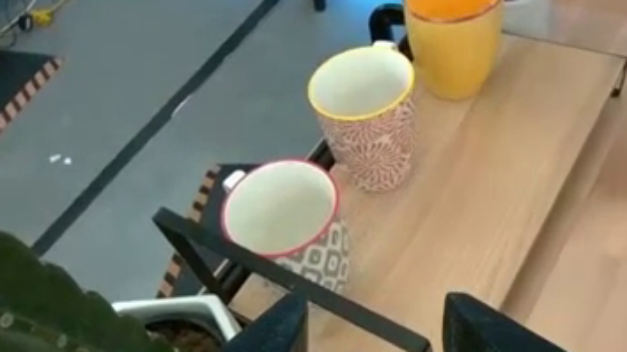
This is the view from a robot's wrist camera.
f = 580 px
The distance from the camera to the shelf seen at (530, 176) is 51.3 centimeters.
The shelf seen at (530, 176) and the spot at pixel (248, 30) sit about 211.8 centimeters from each other.
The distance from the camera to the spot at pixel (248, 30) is 248.5 centimeters.
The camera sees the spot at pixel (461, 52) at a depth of 52.6 centimeters.
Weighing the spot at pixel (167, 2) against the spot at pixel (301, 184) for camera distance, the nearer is the spot at pixel (301, 184).
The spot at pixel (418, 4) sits 54.3 centimeters from the camera.
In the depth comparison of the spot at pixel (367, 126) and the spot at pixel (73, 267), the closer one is the spot at pixel (367, 126).
